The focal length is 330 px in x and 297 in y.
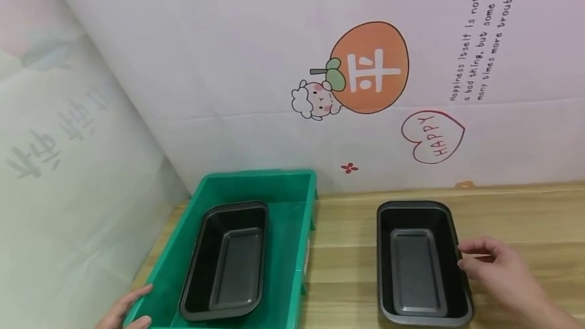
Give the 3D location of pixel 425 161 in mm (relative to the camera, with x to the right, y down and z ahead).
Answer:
(265, -8, 634)

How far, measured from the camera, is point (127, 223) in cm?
63.8

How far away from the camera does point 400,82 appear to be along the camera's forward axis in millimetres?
531

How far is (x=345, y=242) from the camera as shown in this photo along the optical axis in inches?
24.20

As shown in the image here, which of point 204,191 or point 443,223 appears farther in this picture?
point 204,191

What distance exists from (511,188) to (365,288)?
1.267 feet

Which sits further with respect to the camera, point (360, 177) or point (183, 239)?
point (360, 177)

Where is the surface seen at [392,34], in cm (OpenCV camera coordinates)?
(14.5, -20.9, 48.3)

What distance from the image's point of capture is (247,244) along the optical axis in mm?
638

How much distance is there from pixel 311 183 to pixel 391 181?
181 millimetres

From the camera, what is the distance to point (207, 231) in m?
0.655

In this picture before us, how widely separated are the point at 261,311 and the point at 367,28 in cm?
51.3

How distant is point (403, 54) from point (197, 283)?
542 mm

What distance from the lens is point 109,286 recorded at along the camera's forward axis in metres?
0.594

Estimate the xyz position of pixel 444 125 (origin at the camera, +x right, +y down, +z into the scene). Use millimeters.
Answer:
(272, -79, 572)

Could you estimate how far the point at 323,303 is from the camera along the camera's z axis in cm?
52.2

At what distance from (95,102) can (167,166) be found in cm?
22.3

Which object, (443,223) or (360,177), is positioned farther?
(360,177)

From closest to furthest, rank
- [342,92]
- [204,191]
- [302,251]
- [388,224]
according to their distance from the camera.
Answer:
[302,251] → [342,92] → [388,224] → [204,191]

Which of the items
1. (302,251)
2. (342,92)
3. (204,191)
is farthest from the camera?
(204,191)

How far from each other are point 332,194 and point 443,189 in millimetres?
239

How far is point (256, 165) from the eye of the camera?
2.298 ft

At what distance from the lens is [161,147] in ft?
2.329
